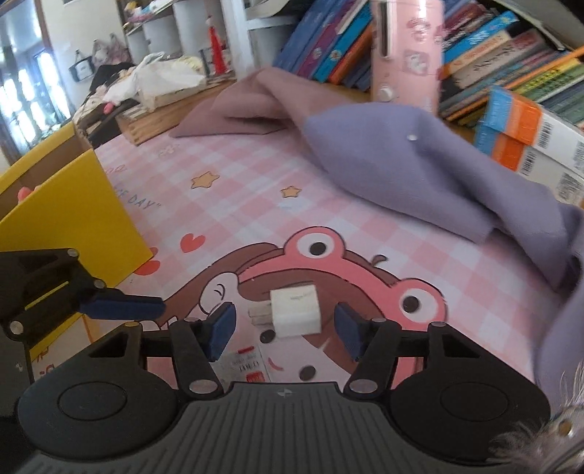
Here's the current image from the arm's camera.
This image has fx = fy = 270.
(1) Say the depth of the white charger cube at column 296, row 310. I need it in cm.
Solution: Depth: 15.7 cm.
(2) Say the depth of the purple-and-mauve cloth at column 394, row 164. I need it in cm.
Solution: Depth: 21.1 cm.
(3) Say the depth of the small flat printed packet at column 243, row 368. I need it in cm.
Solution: Depth: 14.7 cm.
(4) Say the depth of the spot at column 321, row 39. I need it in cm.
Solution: Depth: 35.4 cm.
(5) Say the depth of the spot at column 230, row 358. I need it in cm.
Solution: Depth: 15.4 cm.
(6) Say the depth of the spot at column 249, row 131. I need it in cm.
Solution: Depth: 37.5 cm.
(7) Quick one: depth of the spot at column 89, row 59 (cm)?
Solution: 152.4 cm from the camera.
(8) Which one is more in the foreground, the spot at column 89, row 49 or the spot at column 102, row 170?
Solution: I'd say the spot at column 102, row 170.
